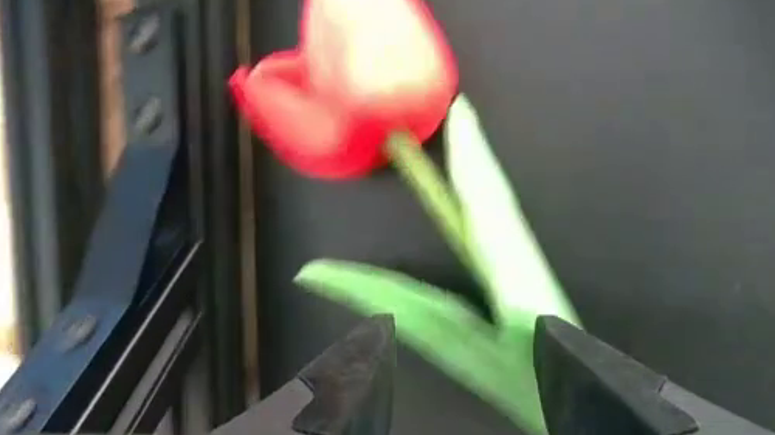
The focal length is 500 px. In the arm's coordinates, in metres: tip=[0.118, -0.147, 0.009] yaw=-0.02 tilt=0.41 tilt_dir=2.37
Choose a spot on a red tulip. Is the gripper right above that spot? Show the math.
Red tulip: at (354, 110)
Spot straight below the gripper: (481, 329)
Error right in the picture ≈ -0.027 m
Error up in the picture ≈ 0.051 m
Picture right, in the arm's axes = (cos(yaw), sin(yaw)) = (cos(-0.02), sin(-0.02)) = (1.000, -0.020)
Picture up, in the arm's axes = (-sin(yaw), cos(yaw)) = (0.020, 1.000)
Move = error right × picture right + error up × picture up = -0.027 × (1.000, -0.020) + 0.051 × (0.020, 1.000) = (-0.026, 0.052) m
Target = tip + move = (0.118, -0.147) + (-0.026, 0.052) = (0.092, -0.095) m
Distance to move = √((-0.026)² + 0.052²) = 0.058 m
Lined up (within 0.02 m)? 0.058 ≥ 0.02, so no
